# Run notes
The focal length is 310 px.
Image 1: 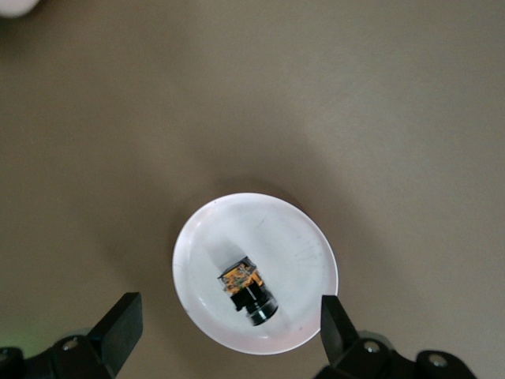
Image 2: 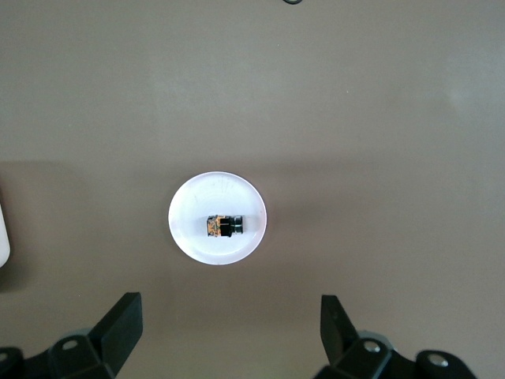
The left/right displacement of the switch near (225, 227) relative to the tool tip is 40 mm left.
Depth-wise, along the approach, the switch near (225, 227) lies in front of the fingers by 402 mm.
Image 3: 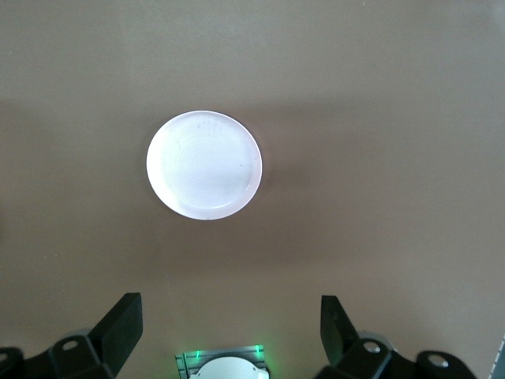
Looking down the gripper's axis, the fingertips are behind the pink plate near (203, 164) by 356 mm.
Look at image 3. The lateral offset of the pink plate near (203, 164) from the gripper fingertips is 70 mm left.
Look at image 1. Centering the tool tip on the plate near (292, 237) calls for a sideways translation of 55 mm right.
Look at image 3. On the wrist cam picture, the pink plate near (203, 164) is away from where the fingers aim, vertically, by 63 mm up.
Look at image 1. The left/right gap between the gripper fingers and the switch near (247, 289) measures 5 mm right.
